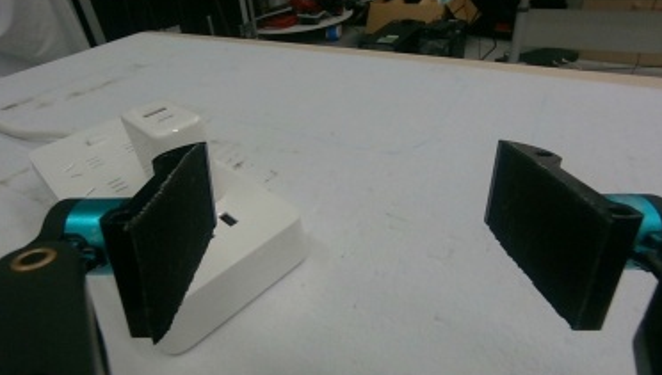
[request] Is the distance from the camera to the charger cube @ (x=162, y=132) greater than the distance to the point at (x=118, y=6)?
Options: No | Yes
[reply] No
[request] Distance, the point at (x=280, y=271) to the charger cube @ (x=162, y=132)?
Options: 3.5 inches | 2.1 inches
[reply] 3.5 inches
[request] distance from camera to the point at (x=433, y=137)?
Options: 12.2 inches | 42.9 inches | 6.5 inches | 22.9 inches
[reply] 12.2 inches
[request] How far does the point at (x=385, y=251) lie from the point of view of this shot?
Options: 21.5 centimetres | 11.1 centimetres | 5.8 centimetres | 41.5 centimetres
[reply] 21.5 centimetres
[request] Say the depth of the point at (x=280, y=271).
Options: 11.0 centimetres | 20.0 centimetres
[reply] 20.0 centimetres
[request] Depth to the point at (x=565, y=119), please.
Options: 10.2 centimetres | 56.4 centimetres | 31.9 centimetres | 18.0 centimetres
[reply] 31.9 centimetres
